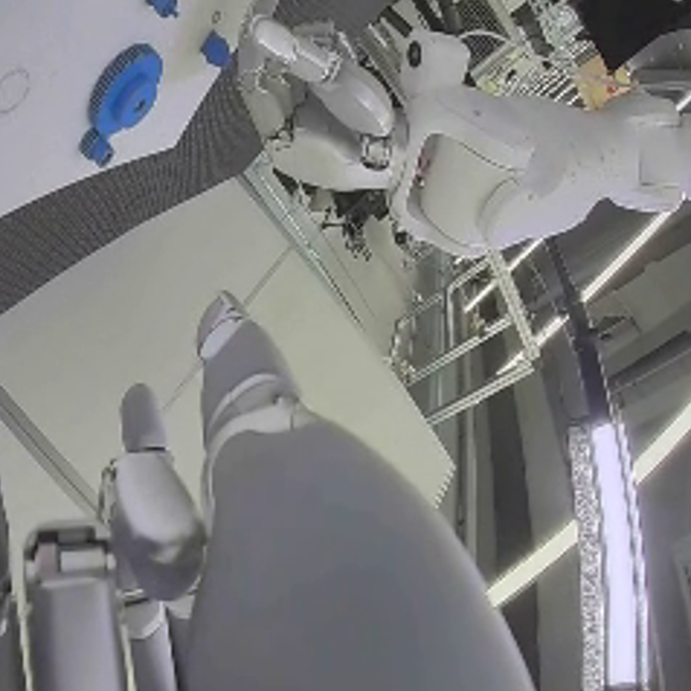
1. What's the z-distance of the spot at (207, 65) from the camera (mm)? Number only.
349
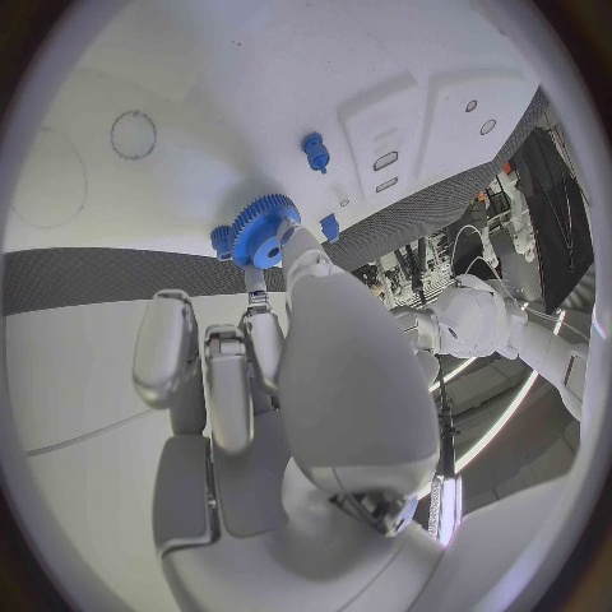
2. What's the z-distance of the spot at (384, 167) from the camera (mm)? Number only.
126
